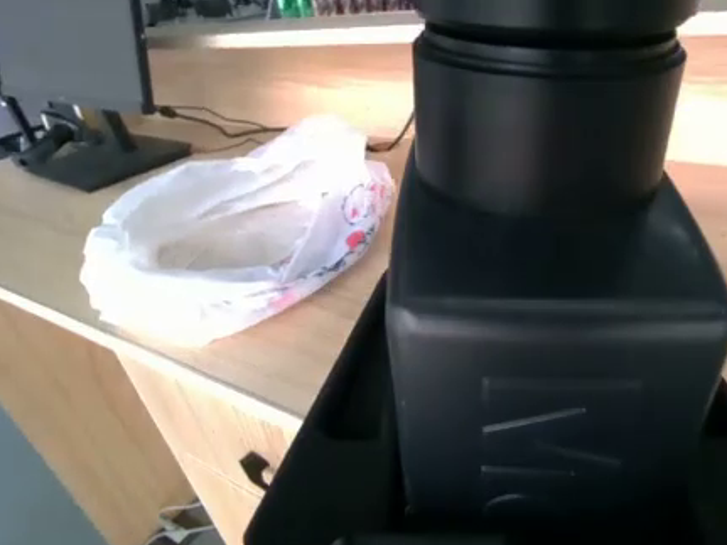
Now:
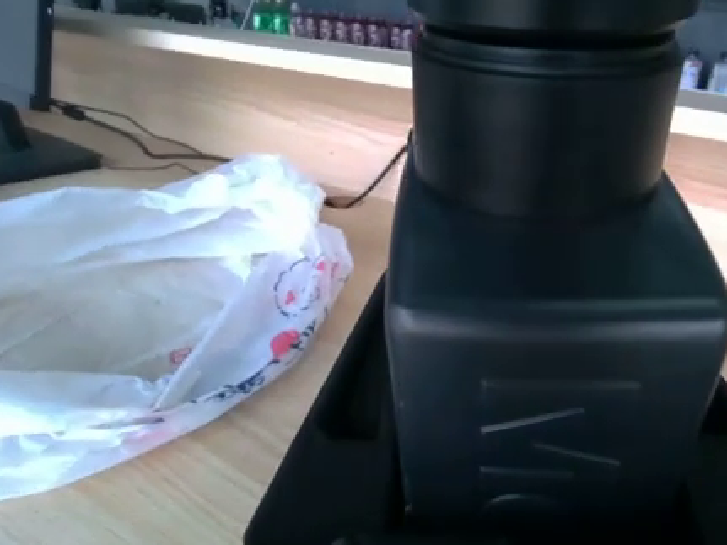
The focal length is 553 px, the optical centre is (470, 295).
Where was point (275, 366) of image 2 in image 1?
[352, 255]
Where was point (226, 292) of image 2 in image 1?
[307, 220]
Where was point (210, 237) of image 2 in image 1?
[287, 186]
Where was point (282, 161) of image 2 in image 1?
[330, 121]
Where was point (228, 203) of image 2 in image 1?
[297, 158]
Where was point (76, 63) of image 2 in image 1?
[159, 72]
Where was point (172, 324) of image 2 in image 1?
[276, 246]
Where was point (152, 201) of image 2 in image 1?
[243, 166]
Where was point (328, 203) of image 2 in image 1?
[370, 149]
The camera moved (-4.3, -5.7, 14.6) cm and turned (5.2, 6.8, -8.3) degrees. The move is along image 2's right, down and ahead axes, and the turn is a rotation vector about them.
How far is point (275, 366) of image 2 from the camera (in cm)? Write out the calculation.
Match in image 1: (352, 255)
Lens distortion: small
Without the rotation = (352, 255) rotated by (-5.2, -6.8, 8.3) degrees = (286, 283)
Parallax in y = 283 − 366 = -83 px
Pixels from centre = 283 − 295 = -12 px
Depth = (focal length × move down − pixels from centre × move ahead) ÷ parallax = (553 × (-5.7) − (-12) × 14.6) ÷ (-83) = (-3152.1 − (-175.2)) ÷ (-83) = -2976.9 ÷ (-83) = 35.9 cm
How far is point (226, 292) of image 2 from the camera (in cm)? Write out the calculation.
Match in image 1: (307, 220)
Lens distortion: small
Without the rotation = (307, 220) rotated by (-5.2, -6.8, 8.3) degrees = (245, 240)
Parallax in y = 240 − 292 = -52 px
Pixels from centre = 240 − 295 = -55 px
Depth = (focal length × move down − pixels from centre × move ahead) ÷ parallax = (553 × (-5.7) − (-55) × 14.6) ÷ (-52) = (-3152.1 − (-803)) ÷ (-52) = -2349.1 ÷ (-52) = 45.2 cm
